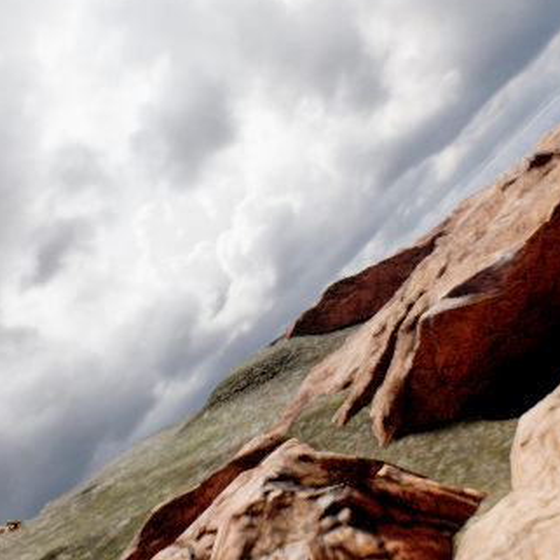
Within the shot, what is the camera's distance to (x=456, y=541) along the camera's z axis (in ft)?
63.6

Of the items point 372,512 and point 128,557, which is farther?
point 128,557

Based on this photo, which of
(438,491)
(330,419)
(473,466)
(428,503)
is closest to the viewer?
(428,503)

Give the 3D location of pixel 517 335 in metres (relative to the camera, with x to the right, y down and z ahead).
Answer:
(14.08, 3.43, 34.47)

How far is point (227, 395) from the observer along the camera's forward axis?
7401 cm

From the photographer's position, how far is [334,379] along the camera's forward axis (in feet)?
170

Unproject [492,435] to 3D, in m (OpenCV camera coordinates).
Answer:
(10.41, 7.75, 28.32)

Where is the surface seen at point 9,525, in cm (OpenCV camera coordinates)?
(-3253, 2962, 6463)

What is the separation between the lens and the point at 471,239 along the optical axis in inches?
1792

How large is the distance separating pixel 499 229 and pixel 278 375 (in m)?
34.5

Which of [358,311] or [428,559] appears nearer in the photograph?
[428,559]

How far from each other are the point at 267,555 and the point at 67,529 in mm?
43555

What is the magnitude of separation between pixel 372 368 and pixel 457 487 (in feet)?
63.6

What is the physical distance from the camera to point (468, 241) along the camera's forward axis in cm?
4553

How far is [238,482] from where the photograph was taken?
115 ft

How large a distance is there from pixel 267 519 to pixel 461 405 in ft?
54.1

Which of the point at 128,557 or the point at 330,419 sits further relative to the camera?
the point at 330,419

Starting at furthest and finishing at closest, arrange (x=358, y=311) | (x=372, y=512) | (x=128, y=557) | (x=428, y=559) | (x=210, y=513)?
(x=358, y=311)
(x=128, y=557)
(x=210, y=513)
(x=372, y=512)
(x=428, y=559)

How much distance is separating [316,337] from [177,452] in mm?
25426

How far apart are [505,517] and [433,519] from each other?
343cm

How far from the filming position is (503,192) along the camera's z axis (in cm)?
6335

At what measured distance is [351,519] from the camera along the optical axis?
19.2 metres

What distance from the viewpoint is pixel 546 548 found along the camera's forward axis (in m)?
15.1
